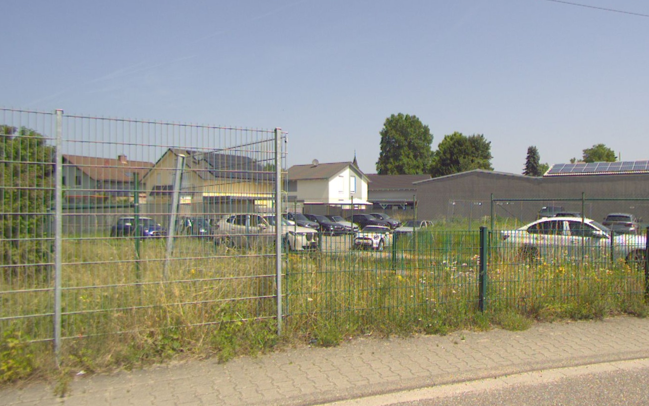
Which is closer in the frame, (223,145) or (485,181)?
(223,145)

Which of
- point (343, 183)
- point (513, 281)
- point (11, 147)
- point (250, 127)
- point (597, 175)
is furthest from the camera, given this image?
point (343, 183)

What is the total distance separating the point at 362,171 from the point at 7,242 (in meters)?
59.3

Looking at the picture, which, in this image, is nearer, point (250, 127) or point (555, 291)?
point (250, 127)

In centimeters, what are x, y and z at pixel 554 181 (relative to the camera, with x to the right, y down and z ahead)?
(2103, -188, 4307)

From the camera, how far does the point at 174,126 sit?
478cm

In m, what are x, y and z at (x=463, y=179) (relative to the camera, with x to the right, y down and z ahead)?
(13.98, -2.27, 48.42)

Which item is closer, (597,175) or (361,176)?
(597,175)

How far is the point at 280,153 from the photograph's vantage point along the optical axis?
16.7ft

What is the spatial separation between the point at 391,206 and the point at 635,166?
1049 inches

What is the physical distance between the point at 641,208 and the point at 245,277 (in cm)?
4327

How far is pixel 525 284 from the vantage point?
642 cm

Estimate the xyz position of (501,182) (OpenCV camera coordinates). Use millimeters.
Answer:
(17094, -1933, 46041)

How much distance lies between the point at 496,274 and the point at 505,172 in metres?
42.3

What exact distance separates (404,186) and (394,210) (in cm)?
2472

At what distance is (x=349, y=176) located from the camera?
65.9 m

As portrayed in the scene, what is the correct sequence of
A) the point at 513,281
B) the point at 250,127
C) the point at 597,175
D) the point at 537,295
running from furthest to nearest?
the point at 597,175, the point at 513,281, the point at 537,295, the point at 250,127

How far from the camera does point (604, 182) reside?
133ft

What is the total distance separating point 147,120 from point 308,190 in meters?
59.2

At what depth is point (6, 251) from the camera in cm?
925

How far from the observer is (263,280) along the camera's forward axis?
5218mm

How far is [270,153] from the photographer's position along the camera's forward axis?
5091 mm

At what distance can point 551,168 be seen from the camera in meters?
43.7
